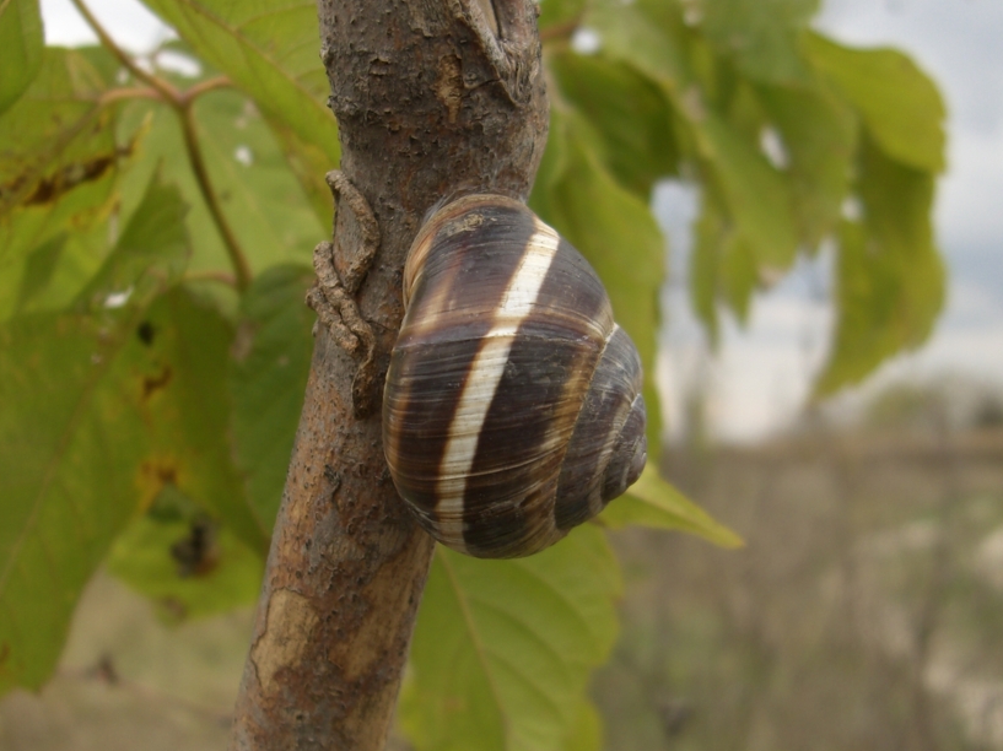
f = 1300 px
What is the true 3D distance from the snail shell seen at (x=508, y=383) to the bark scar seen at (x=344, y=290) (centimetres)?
1.7 cm

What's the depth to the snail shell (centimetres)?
11.6 cm

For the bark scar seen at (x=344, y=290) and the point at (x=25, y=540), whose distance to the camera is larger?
the point at (x=25, y=540)

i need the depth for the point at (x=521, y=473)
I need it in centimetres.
11.6 cm

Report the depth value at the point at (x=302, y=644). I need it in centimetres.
12.0 cm

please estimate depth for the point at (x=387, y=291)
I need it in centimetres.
11.6 cm

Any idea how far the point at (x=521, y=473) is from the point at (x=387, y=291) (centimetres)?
2.0 cm

